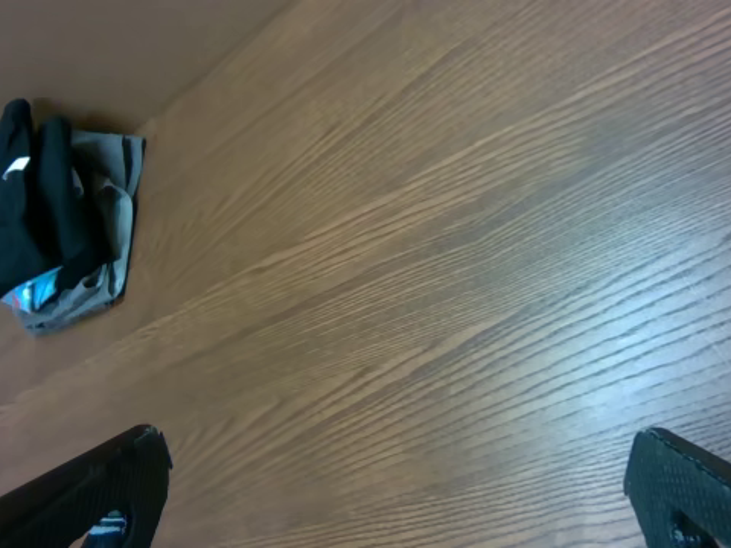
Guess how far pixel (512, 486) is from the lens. 35.2 cm
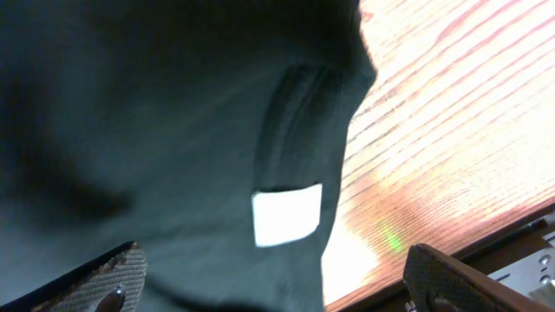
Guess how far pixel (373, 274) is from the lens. 24.0 cm
